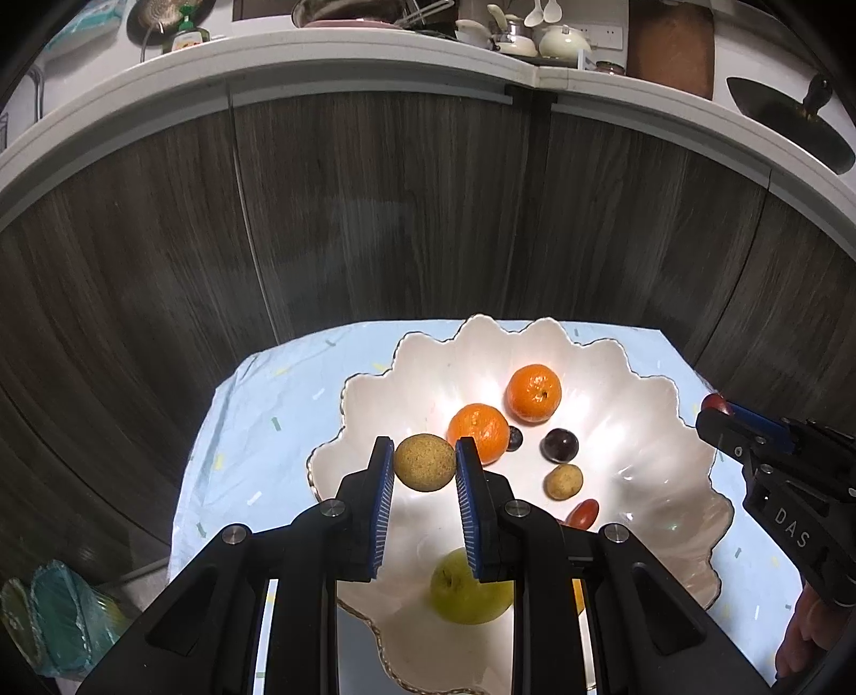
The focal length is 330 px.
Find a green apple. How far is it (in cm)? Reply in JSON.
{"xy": [471, 588], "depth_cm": 13.7}
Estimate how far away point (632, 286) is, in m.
0.415
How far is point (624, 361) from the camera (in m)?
0.247
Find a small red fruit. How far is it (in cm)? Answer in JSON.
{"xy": [582, 514], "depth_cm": 19.4}
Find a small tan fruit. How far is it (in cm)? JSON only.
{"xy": [563, 481], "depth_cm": 20.6}
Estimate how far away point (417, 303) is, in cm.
51.3
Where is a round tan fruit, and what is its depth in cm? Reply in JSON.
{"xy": [424, 461], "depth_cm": 10.6}
